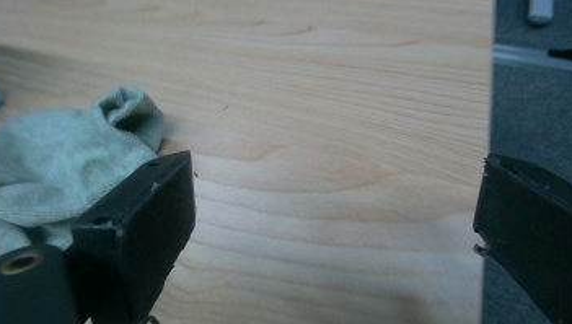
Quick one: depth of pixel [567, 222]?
0.063 m
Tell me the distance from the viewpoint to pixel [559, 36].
1.086 m
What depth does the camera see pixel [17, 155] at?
0.166 m
